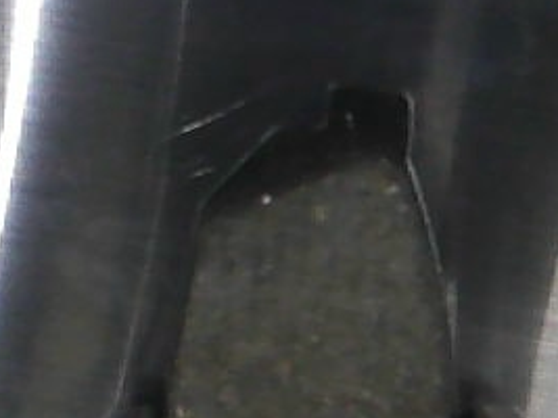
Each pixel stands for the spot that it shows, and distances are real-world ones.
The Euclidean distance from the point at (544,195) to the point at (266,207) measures 3.7 cm.
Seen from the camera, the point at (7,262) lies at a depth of 13.3 cm.
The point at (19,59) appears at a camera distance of 13.0 cm.
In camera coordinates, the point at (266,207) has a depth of 11.6 cm.
